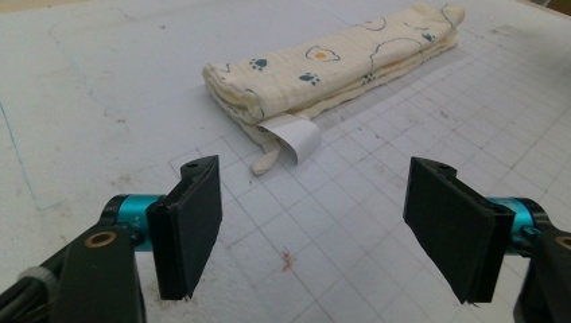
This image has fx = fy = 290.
- Compare the depth of point (x=265, y=139) and the cloth at (x=337, y=63); which is closer to the camera?
- point (x=265, y=139)
- What is the distance between the camera and point (x=108, y=256), in inches?
- 2.3 inches
- Tell me the distance between the camera and point (x=424, y=65). Measure in inches.
- 11.9 inches
- What's nearer the camera in this picture, point (x=306, y=28) or point (x=124, y=78)?
- point (x=124, y=78)
